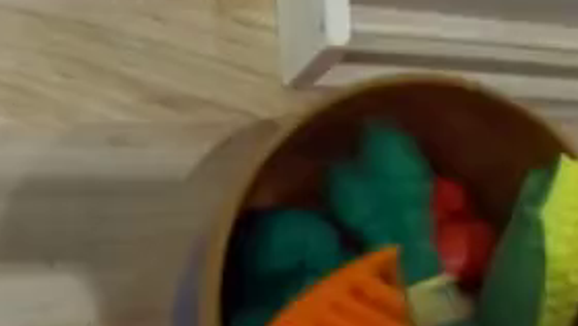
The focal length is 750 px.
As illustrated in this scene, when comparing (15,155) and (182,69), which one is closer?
(15,155)

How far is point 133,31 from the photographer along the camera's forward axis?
0.297 metres

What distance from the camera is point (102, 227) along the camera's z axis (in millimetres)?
278

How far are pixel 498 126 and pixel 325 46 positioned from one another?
7.3 cm

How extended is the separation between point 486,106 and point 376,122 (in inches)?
1.33

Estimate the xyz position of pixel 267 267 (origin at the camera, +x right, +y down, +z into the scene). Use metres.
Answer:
(-0.006, 0.030, 0.213)

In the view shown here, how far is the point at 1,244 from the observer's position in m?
0.266

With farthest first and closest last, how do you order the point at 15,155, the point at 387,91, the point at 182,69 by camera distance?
the point at 182,69
the point at 15,155
the point at 387,91

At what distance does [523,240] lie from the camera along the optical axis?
0.226 meters

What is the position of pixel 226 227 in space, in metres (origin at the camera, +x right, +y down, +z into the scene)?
(-0.017, 0.018, 0.206)

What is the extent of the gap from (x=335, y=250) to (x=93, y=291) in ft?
0.329

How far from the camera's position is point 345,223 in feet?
0.765

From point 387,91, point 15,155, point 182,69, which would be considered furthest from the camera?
point 182,69

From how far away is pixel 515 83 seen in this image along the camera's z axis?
34.5 cm

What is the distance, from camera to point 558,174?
22.3 cm

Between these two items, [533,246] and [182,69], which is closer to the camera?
[533,246]

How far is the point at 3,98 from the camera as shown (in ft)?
0.907

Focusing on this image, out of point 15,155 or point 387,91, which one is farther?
point 15,155

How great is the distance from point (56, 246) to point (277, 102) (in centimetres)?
10.4

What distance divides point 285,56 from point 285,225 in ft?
0.380

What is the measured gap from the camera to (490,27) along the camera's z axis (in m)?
0.340

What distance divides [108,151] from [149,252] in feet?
0.133

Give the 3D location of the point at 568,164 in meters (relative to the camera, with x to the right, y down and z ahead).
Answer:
(0.084, 0.000, 0.223)
